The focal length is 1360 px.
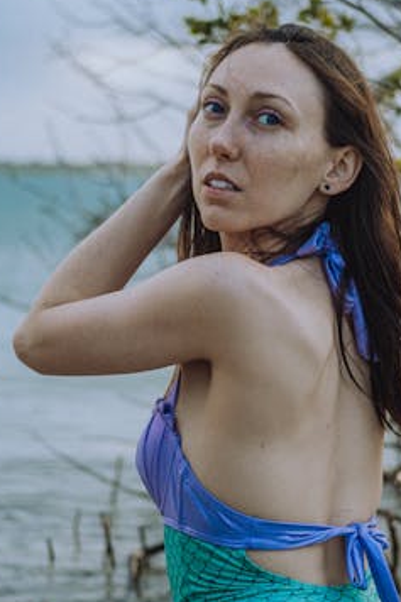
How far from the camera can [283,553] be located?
2.70m

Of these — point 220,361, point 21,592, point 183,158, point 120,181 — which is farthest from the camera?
point 120,181

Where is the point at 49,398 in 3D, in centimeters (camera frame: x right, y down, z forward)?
(-137, 89, 1243)

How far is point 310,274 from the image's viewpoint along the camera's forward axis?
9.49 ft

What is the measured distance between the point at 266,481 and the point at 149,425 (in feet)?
1.30

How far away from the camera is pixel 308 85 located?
2945 mm

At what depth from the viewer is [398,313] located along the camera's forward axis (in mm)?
2983

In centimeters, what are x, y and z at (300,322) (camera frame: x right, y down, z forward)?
(20, 4, 271)

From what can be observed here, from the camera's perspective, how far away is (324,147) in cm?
296

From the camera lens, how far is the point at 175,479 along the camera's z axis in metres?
2.80

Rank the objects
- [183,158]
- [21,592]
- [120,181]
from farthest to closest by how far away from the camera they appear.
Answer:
[120,181], [21,592], [183,158]

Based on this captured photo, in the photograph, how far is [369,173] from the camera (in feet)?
9.94

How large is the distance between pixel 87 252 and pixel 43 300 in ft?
0.52

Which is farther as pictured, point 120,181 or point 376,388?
point 120,181

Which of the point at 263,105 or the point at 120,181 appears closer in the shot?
the point at 263,105

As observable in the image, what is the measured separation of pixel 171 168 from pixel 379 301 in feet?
1.91

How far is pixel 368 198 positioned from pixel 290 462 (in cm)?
67

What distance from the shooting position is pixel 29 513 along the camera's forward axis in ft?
24.5

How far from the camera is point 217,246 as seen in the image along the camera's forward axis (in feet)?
10.6

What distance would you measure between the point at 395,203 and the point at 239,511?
82cm

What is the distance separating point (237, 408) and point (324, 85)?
0.77 meters

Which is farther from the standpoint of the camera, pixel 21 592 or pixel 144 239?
pixel 21 592

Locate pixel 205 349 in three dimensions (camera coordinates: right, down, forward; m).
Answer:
(0.01, 0.09, 2.67)
